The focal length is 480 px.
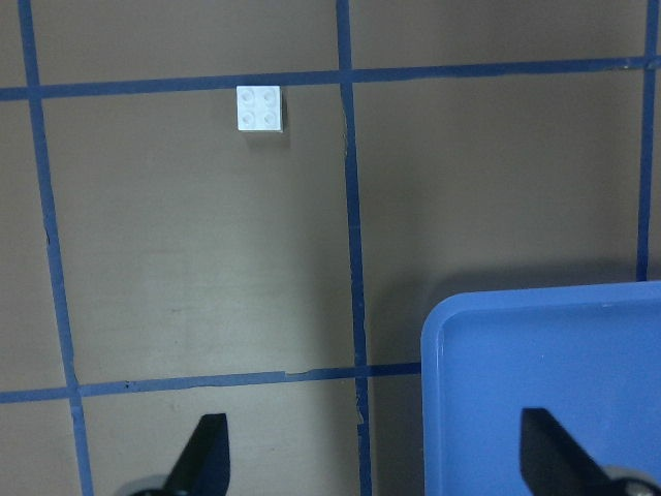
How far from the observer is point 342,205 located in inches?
15.23

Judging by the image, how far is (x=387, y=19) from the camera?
0.370 metres

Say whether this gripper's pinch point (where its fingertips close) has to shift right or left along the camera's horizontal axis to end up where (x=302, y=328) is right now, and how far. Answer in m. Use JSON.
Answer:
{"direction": "left", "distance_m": 0.038}

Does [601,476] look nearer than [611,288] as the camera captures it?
Yes

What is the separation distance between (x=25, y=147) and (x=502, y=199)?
0.380m

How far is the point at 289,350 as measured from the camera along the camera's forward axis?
0.401m

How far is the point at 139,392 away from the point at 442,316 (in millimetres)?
257

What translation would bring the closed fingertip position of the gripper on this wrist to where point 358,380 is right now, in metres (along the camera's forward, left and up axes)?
(0.246, -0.009, -0.053)

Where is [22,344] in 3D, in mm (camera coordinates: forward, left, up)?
(392, 256, -78)

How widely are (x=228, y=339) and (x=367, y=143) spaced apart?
0.645 feet

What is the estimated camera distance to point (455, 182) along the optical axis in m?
0.388

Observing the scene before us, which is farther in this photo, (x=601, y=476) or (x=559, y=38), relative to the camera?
(x=559, y=38)

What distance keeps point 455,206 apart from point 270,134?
6.30 inches

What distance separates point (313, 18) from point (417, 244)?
19.5cm

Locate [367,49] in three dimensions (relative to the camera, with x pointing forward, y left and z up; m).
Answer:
(0.372, -0.026, 0.156)

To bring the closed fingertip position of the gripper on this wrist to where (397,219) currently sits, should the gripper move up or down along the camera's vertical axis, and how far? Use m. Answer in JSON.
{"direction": "up", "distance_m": 0.082}

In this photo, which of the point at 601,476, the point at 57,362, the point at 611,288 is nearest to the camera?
the point at 601,476

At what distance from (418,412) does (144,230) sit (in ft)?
0.901

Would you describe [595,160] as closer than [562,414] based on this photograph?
Yes

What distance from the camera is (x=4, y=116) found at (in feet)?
1.209

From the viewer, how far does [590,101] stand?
38.3cm

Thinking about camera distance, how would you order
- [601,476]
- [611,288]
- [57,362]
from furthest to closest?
[57,362], [611,288], [601,476]

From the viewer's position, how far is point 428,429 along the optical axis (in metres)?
0.381

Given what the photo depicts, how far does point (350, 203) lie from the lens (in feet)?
1.270

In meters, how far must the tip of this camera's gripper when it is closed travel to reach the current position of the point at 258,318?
0.248

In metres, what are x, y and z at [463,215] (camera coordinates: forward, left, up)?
(0.391, -0.106, 0.028)

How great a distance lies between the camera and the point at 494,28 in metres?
0.373
